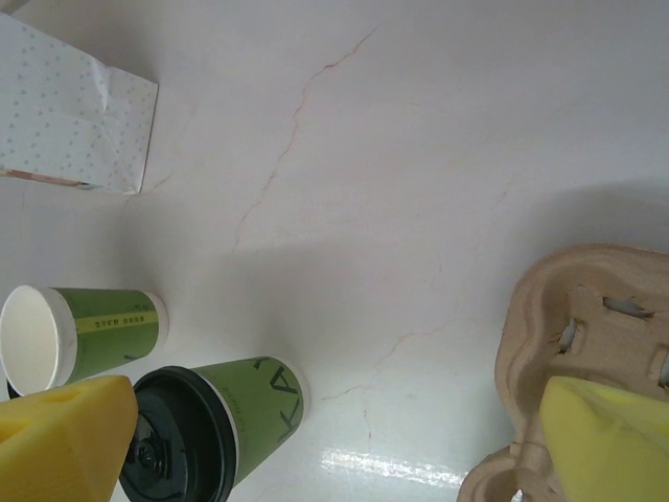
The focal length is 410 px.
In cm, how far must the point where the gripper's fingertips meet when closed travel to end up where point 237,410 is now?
16.7

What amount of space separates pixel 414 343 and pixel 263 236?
0.491 feet

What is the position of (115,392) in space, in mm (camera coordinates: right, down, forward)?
(-46, 30, 87)

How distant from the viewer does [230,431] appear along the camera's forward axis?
0.225 meters

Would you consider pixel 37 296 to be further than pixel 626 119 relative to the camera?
Yes

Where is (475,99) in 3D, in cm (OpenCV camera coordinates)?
(9.2, -9.7, 26.4)

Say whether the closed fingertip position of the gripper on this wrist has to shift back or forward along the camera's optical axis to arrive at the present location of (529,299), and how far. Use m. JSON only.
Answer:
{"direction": "forward", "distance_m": 0.111}

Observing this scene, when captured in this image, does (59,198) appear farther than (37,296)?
Yes

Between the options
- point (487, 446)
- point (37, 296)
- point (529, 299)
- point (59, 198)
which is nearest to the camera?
point (529, 299)

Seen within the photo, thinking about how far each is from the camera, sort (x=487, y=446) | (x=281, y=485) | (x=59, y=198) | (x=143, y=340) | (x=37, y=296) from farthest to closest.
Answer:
(x=59, y=198)
(x=143, y=340)
(x=281, y=485)
(x=37, y=296)
(x=487, y=446)

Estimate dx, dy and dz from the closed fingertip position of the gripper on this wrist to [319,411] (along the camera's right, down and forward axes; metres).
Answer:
(-0.011, 0.090, 0.222)

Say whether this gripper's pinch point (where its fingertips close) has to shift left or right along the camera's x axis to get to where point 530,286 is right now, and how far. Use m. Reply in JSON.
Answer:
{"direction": "right", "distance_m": 0.098}

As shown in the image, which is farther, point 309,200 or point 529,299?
point 309,200

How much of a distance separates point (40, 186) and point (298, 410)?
17.70 inches

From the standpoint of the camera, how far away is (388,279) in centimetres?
29.0

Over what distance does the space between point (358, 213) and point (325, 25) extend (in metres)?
0.151

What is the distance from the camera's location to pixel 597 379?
0.726 feet

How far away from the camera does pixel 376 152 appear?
296 mm

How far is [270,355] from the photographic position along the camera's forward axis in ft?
1.111

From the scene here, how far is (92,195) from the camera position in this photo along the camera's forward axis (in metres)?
0.459

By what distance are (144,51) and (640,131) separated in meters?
0.436

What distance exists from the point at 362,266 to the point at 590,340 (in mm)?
147

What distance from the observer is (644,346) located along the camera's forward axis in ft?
0.697

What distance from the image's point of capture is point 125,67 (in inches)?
17.07

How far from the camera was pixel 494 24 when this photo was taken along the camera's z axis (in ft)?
0.847

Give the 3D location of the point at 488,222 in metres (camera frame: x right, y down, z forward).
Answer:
(0.099, -0.018, 0.259)

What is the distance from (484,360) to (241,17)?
1.119 ft
